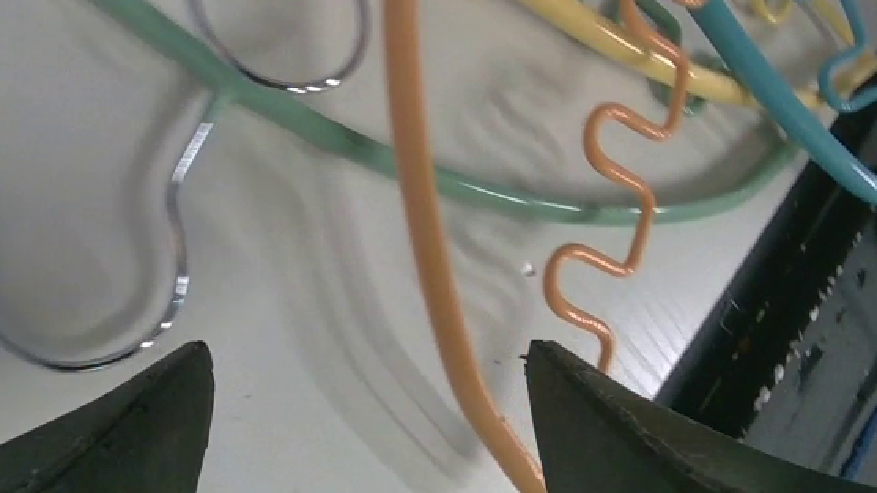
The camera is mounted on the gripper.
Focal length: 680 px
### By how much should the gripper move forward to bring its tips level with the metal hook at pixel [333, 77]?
about 8.6 centimetres

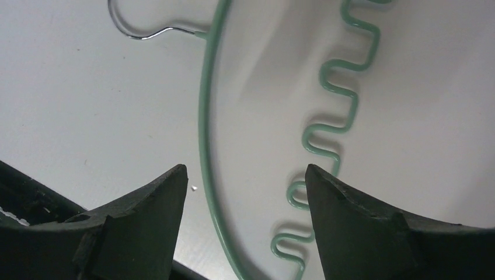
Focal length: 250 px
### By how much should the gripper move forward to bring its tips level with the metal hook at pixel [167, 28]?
about 10.3 centimetres

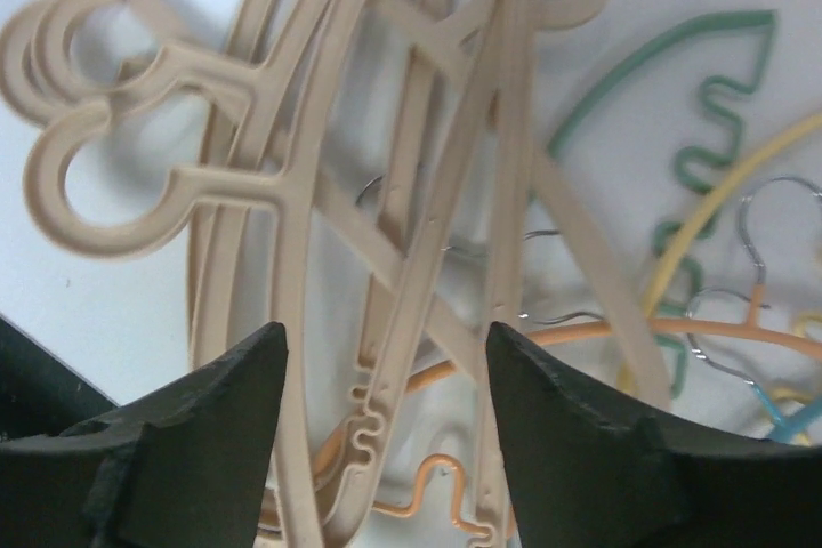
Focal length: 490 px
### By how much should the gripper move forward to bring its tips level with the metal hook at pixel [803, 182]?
about 14.5 centimetres

